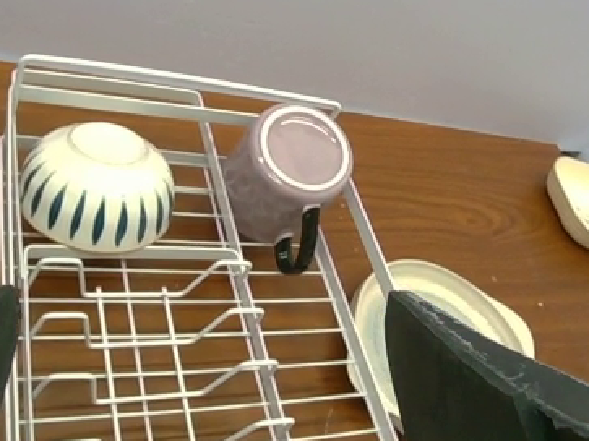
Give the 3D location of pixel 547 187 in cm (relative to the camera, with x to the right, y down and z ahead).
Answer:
(33.3, -4.5, 86.8)

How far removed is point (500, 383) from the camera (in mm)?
94

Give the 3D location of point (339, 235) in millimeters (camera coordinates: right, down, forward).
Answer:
(44, 15, 633)

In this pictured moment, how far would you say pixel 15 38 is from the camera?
0.560 m

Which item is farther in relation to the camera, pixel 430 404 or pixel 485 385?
pixel 430 404

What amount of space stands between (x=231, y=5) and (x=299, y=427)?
388 millimetres

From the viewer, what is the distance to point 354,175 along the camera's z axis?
70.0cm

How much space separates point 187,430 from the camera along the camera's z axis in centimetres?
44.2

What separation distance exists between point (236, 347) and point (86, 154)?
0.636ft

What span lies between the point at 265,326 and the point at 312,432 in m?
0.091

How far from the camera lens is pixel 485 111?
84.9 centimetres

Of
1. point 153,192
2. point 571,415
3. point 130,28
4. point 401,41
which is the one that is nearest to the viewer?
point 571,415

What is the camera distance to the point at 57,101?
43.8 cm

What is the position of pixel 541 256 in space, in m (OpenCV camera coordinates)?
(0.285, 0.042, 0.766)

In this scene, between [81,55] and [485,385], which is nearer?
[485,385]

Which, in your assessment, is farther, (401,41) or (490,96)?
(490,96)

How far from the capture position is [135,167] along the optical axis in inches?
16.53

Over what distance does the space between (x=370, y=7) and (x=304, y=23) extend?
7.1cm

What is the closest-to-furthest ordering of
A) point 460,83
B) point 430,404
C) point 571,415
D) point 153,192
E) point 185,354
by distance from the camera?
point 571,415
point 430,404
point 153,192
point 185,354
point 460,83

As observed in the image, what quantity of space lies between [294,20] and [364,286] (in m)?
0.277

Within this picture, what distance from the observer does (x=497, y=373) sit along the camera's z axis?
0.098 meters

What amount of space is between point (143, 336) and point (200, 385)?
0.055 meters

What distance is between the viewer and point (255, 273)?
0.513 metres
